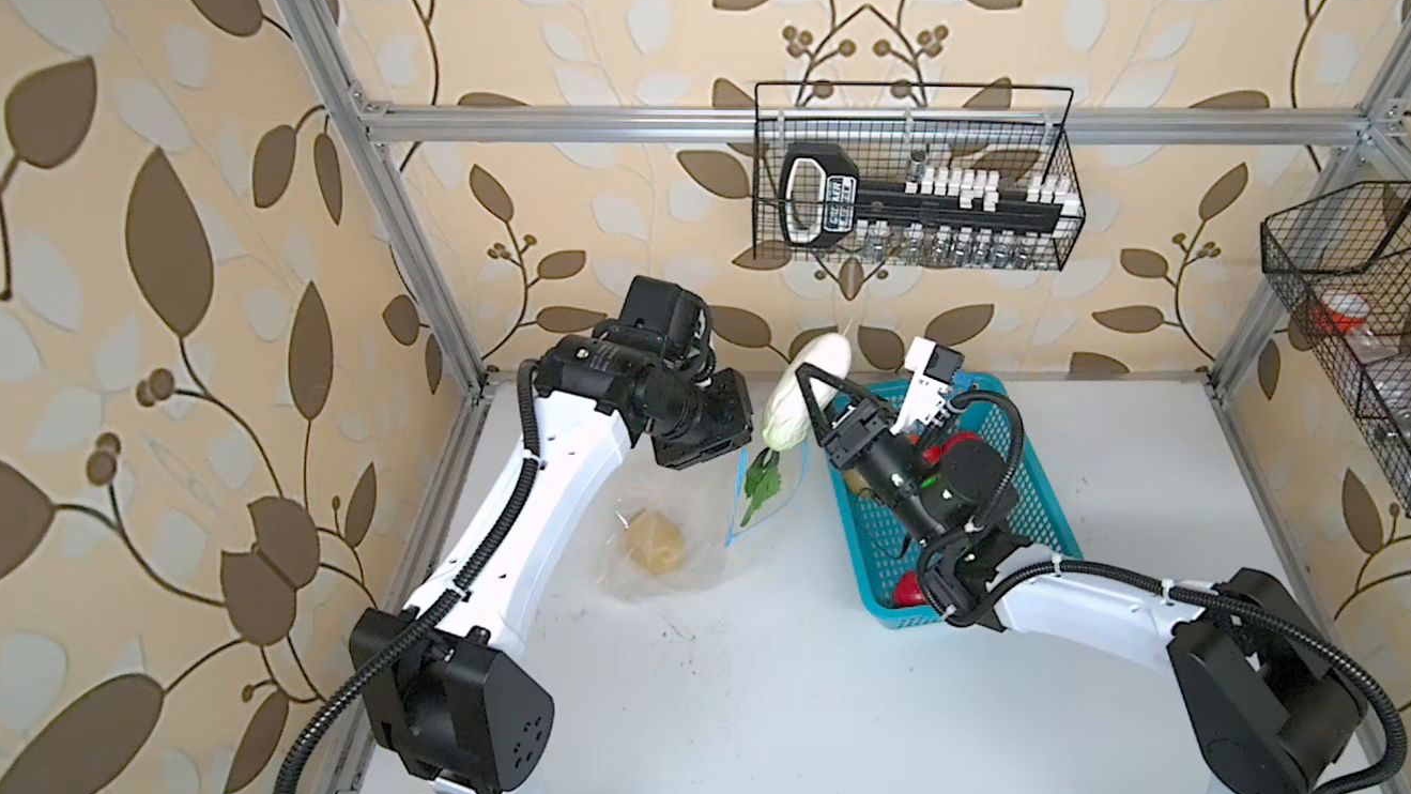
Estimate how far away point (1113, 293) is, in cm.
113.7
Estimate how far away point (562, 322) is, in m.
1.183
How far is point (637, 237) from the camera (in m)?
1.064
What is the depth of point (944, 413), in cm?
71.5
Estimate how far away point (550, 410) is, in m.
0.543
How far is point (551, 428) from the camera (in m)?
0.533
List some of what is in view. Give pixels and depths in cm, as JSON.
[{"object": "black handled tool", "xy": [823, 201], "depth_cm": 85.3}]
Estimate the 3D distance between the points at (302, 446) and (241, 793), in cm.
35.3
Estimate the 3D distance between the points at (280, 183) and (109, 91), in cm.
20.7
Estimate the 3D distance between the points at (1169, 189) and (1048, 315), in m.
0.238
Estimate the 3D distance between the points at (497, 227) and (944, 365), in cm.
68.2
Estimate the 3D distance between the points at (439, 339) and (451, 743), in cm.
84.7
